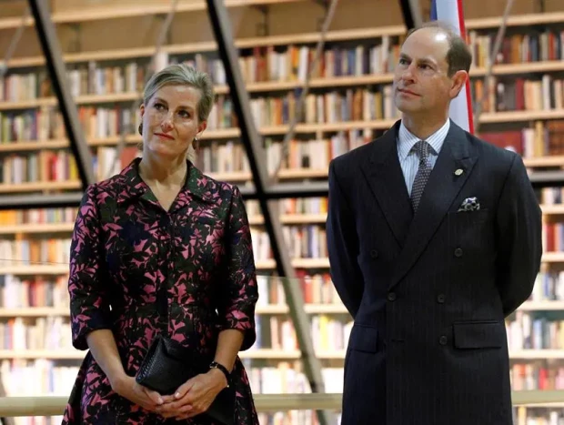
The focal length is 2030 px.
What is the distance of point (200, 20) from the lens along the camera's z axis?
606 inches

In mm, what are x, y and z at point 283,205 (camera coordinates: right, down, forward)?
(11, -58, 16258)

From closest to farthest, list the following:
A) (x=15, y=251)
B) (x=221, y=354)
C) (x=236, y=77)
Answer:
(x=221, y=354) → (x=236, y=77) → (x=15, y=251)

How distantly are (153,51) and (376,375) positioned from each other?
11.4 meters

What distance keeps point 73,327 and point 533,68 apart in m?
10.5

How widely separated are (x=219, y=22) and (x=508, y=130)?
2.27 m

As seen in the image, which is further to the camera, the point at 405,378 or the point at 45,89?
the point at 45,89

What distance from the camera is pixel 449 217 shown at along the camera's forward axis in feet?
15.4

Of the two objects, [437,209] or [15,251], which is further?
[15,251]

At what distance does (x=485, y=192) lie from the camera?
15.6 feet

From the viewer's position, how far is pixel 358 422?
474 centimetres

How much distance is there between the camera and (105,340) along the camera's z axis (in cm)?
457

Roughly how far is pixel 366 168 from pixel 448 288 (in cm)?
42

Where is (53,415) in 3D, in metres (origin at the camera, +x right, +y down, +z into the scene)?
(-0.62, 0.55, 5.47)

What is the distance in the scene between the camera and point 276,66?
51.6 ft

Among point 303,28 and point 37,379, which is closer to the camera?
point 37,379

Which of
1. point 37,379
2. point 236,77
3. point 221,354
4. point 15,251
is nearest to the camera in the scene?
point 221,354

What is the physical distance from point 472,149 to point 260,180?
9991 mm

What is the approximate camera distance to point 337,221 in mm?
4965

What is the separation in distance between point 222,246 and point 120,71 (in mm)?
11601

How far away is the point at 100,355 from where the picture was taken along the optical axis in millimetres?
4554

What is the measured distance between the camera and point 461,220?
15.4 ft

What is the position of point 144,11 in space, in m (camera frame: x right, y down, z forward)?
(-1.08, -1.57, 15.83)
